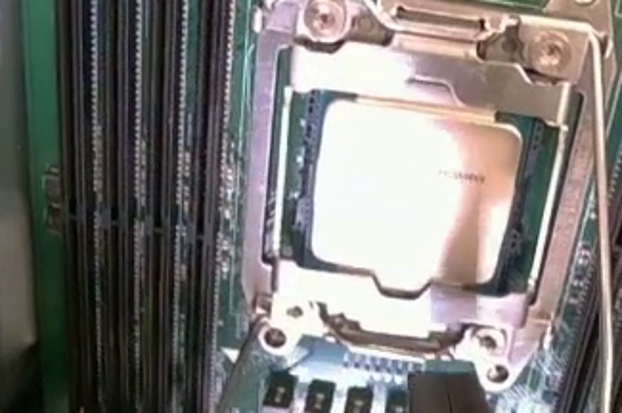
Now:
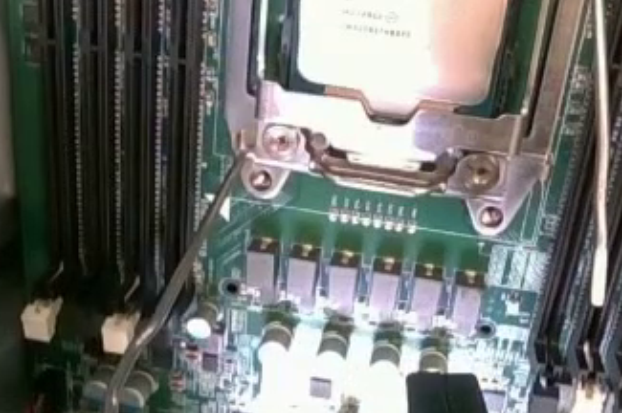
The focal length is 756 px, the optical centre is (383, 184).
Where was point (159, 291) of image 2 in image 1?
out of view
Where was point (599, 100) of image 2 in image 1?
[602, 273]
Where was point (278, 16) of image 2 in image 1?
[293, 193]
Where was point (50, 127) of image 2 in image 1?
[71, 288]
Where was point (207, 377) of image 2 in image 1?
out of view
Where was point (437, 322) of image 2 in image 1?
out of view
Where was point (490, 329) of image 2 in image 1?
out of view
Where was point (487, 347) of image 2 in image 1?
out of view
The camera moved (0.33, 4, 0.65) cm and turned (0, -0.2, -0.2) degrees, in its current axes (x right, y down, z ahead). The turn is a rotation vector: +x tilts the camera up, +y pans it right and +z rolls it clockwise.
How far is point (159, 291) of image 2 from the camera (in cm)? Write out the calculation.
In image 1: out of view, so can't triangulate
Depth ≈ 19.6 cm
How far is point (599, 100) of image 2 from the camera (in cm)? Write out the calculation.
In image 1: (602, 273)
Lens distortion: small
Corrected for the turn = (602, 273) rotated by (0, 0.2, 0.2) degrees = (605, 274)
Parallax in y = 274 - 100 = 174 px
Pixels from centre = 274 - 184 = 90 px
Depth = (focal length × move down - pixels from centre × move ahead) / parallax = (756 × 4 - 90 × 0.65) / 174 = (3024 - 58.5) / 174 = 2965.5 / 174 = 17.0 cm
